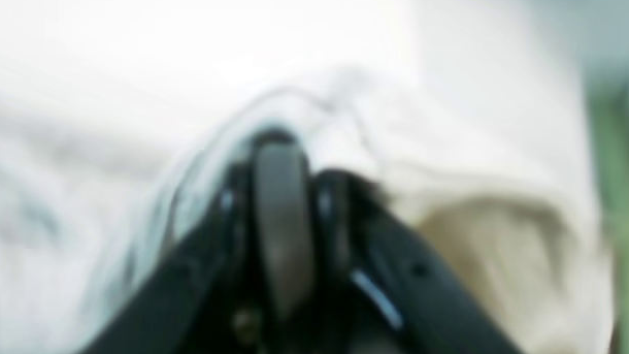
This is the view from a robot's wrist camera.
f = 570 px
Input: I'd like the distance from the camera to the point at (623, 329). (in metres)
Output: Approximately 0.326 metres.
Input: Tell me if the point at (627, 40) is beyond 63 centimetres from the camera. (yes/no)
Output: no
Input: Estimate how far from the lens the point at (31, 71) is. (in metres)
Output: Its depth is about 0.392 metres.
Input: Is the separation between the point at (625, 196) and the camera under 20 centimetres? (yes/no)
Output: no
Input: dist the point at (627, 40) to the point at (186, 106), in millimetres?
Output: That's roughly 341 millimetres.
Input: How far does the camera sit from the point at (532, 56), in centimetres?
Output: The depth is 45.3 centimetres.
